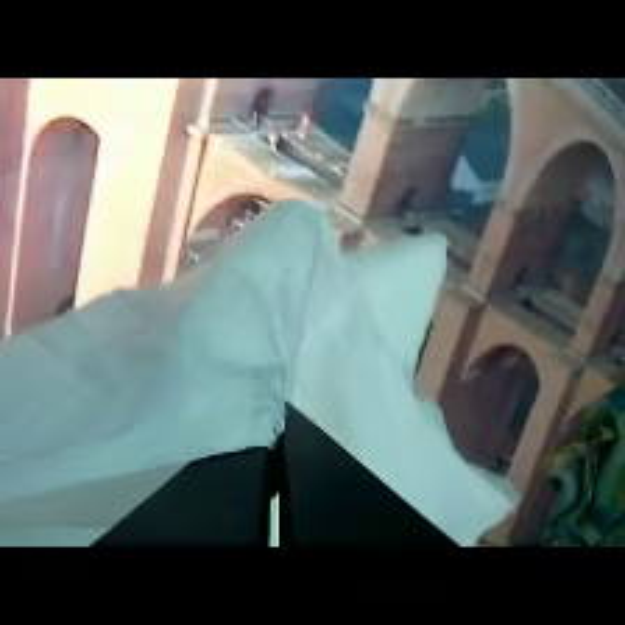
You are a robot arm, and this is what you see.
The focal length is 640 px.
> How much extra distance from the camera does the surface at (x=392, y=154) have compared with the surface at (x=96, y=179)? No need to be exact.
0.05 m
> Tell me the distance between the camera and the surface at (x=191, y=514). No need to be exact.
0.11 m
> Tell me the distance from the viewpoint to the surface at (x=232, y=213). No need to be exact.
0.26 m
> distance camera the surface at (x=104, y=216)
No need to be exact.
0.23 m
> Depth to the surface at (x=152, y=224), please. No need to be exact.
0.24 m
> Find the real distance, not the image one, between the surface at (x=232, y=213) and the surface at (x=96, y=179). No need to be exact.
0.05 m
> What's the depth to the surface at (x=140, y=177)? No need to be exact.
0.23 m
